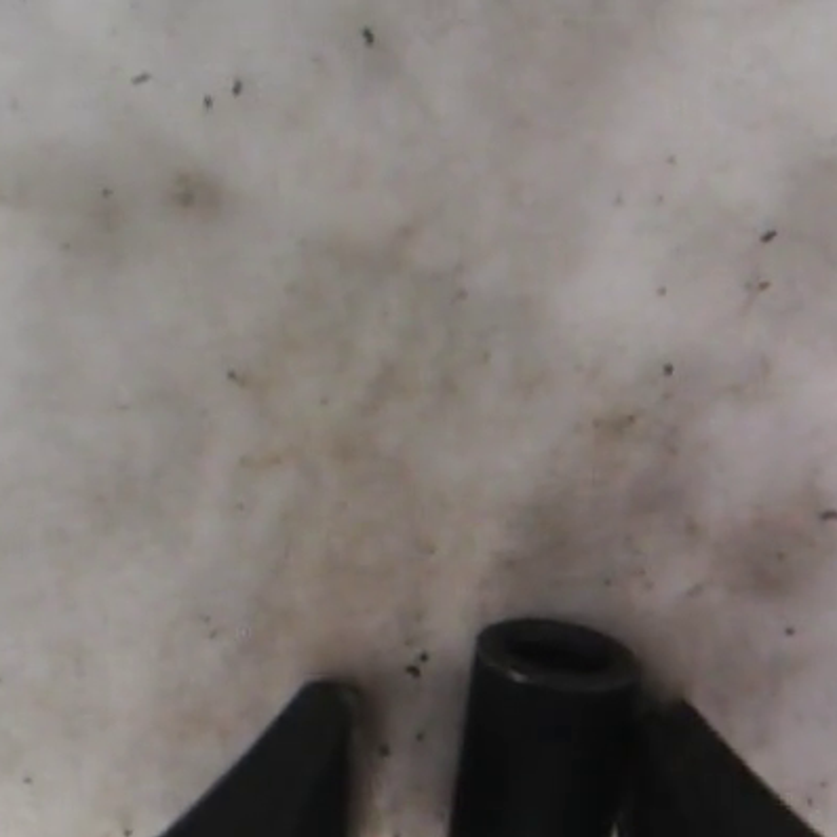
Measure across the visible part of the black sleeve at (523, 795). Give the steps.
True size ≈ 1.8 cm
Edges: (454, 786), (618, 809)
Apparent size = sqrt((618 - 454)^2 + (809 - 786)^2) = 166 px
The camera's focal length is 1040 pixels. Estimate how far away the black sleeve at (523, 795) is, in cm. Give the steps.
Distance from the camera = focal length * true size / apparent size = 1040 * 1.8 / 166 = 11.3 cm
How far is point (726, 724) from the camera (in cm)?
12.2
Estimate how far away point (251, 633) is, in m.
0.117
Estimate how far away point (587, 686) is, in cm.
10.5
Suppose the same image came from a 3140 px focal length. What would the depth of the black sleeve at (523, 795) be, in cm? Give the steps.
Distance from the camera = focal length * true size / apparent size = 3140 * 1.8 / 166 = 34.0 cm
